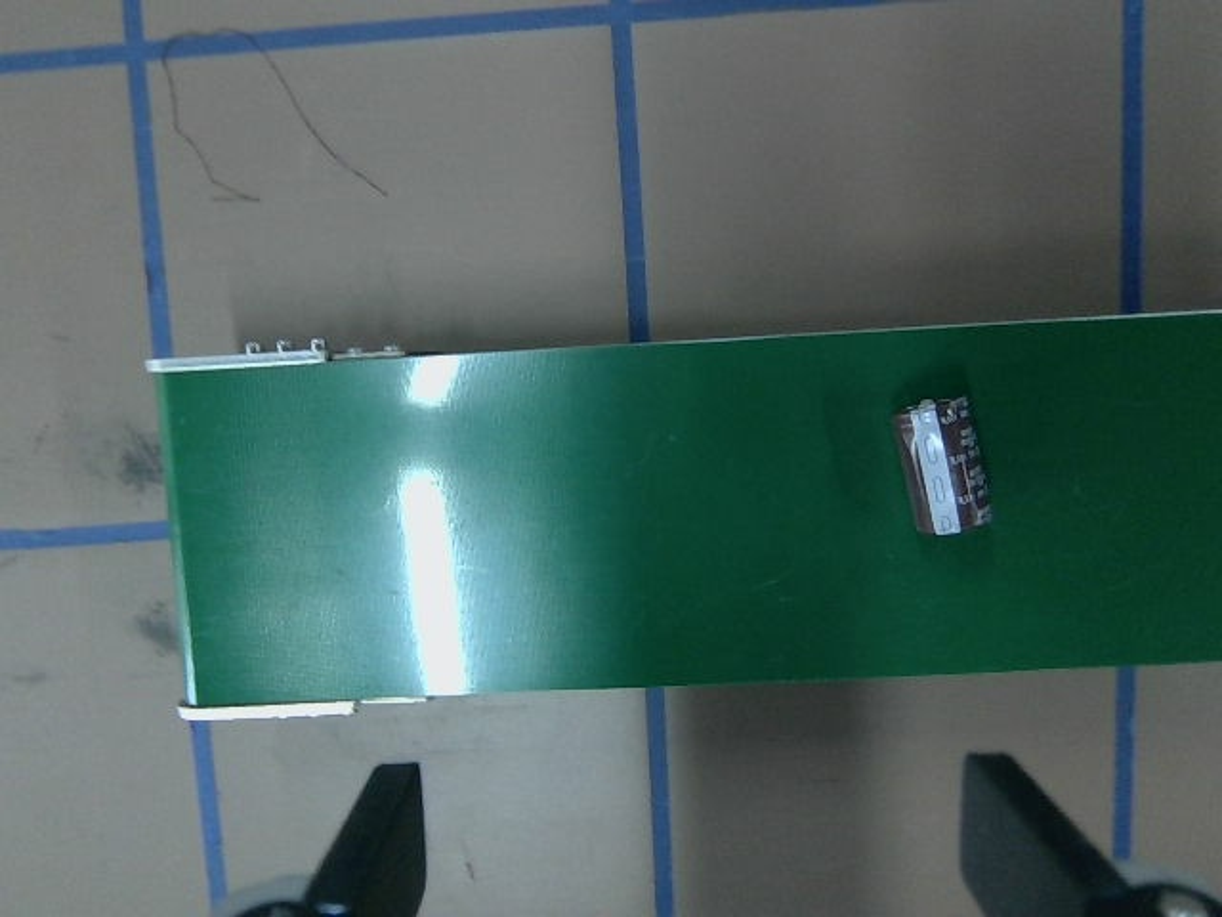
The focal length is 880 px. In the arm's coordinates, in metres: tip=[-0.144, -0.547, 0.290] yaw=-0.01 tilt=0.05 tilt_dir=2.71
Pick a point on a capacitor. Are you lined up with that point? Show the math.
Capacitor: at (936, 430)
Going straight down, the gripper lands at: (668, 549)
Error right in the picture ≈ 0.109 m
Error up in the picture ≈ 0.051 m
Picture right, in the arm's axes = (cos(yaw), sin(yaw)) = (cos(-0.01), sin(-0.01)) = (1.000, -0.010)
Picture up, in the arm's axes = (-sin(yaw), cos(yaw)) = (0.010, 1.000)
Move = error right × picture right + error up × picture up = 0.109 × (1.000, -0.010) + 0.051 × (0.010, 1.000) = (0.110, 0.050) m
Goal = tip + move = (-0.144, -0.547) + (0.110, 0.050) = (-0.034, -0.497) m
Distance to move = √(0.110² + 0.050²) = 0.121 m
Lined up (within 0.02 m)? 0.121 ≥ 0.02, so no
